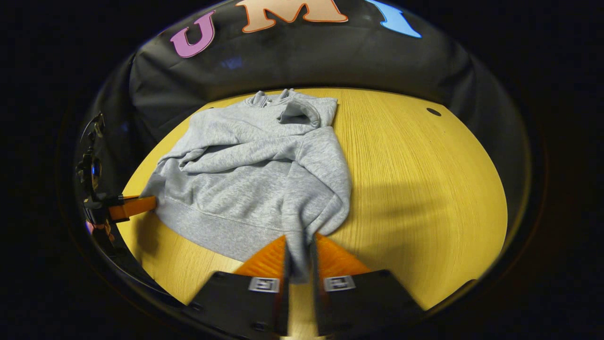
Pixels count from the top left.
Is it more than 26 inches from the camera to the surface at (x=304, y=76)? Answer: no
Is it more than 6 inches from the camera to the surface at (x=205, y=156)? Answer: yes
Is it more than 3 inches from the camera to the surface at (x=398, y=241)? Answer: yes
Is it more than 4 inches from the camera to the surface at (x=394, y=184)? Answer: yes
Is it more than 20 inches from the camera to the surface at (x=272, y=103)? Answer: no
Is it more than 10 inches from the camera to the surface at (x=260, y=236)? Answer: no
